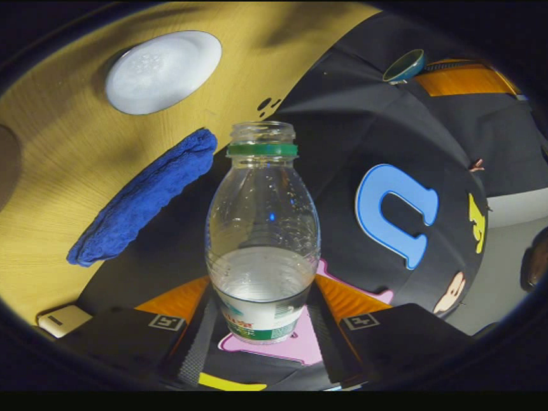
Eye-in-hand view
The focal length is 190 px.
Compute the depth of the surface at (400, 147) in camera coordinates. approximately 46.9 centimetres
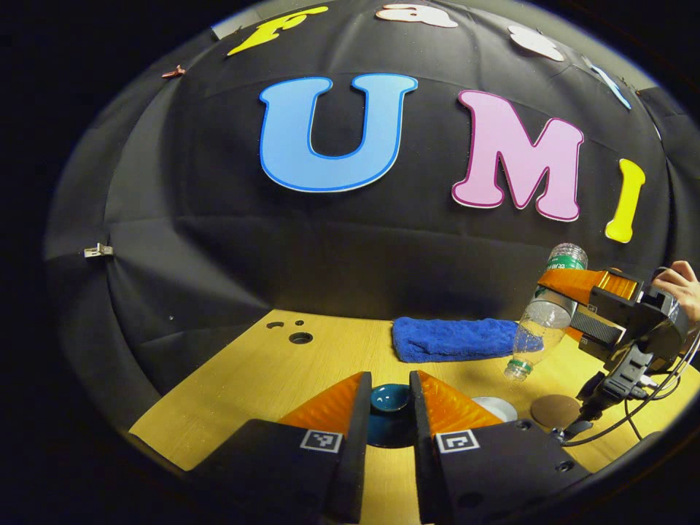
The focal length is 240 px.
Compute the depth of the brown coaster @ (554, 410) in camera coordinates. approximately 17.9 centimetres
